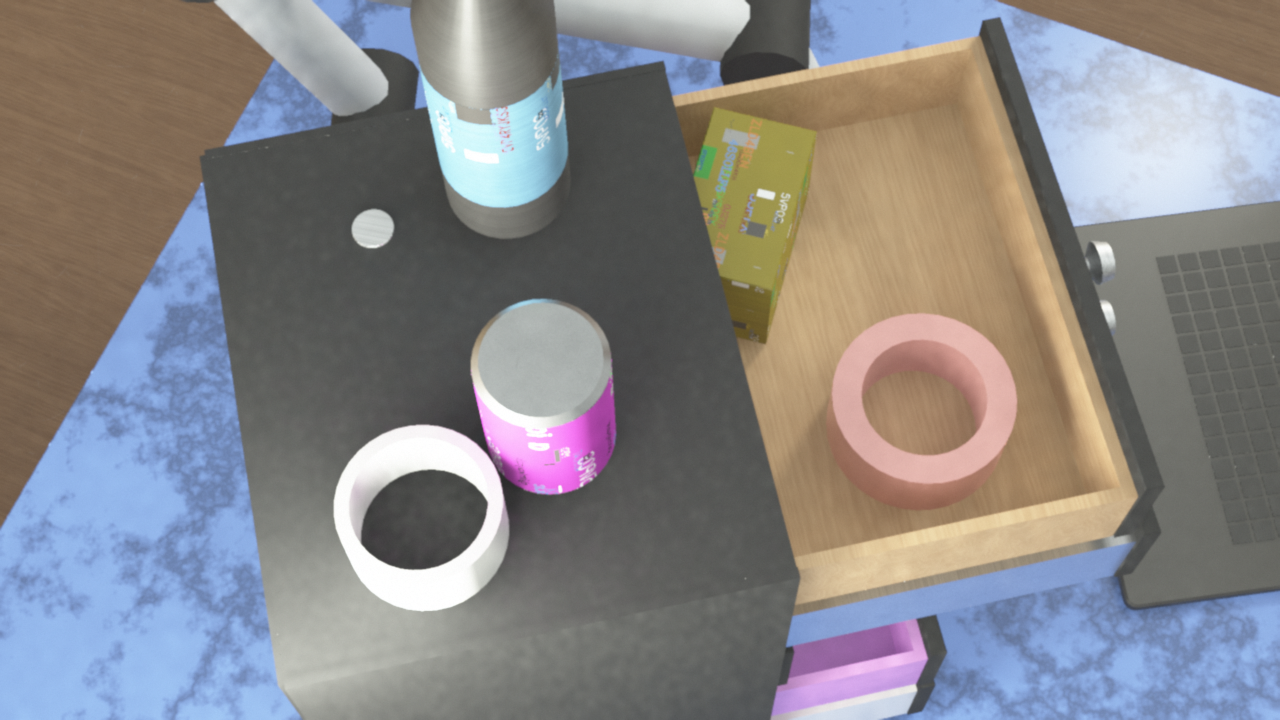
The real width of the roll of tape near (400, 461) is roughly ninety millimetres.
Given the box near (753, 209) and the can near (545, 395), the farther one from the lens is the box.
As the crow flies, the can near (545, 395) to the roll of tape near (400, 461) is one hundred twenty-four millimetres.
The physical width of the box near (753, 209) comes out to fifty-seven millimetres.
